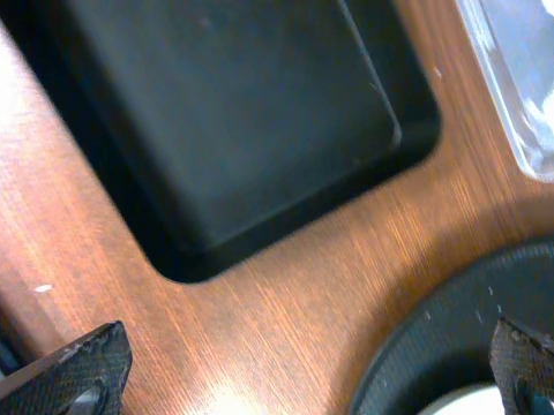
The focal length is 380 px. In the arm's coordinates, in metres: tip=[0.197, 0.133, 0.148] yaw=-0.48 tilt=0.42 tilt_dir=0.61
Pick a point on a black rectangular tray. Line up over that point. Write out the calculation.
Black rectangular tray: pixel (247, 107)
Where the gripper would land: (271, 247)
Error right in the image ≈ -0.012 m
Error up in the image ≈ 0.085 m
Image right, in the arm's axes = (cos(yaw), sin(yaw)) = (cos(-0.48), sin(-0.48)) = (0.887, -0.462)
Image up, in the arm's axes = (-sin(yaw), cos(yaw)) = (0.462, 0.887)
Move = error right × image right + error up × image up = -0.012 × (0.887, -0.462) + 0.085 × (0.462, 0.887) = (0.029, 0.081) m
Target = tip + move = (0.197, 0.133) + (0.029, 0.081) = (0.226, 0.214) m
Length of the move = √(0.029² + 0.081²) = 0.086 m
Lined up before the move (within 0.02 m)? 0.086 ≥ 0.02, so no
